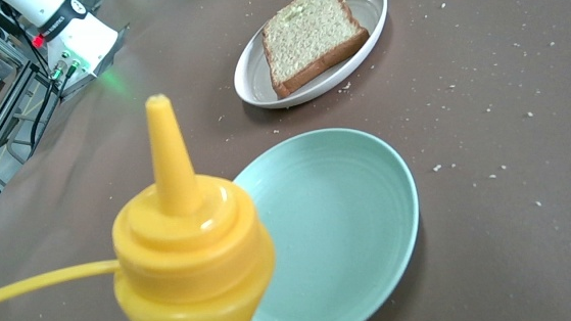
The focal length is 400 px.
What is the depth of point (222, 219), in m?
0.091
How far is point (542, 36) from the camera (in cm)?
30.8
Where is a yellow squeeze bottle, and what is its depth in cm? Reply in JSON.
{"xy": [195, 248], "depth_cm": 8.9}
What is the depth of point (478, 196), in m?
0.272
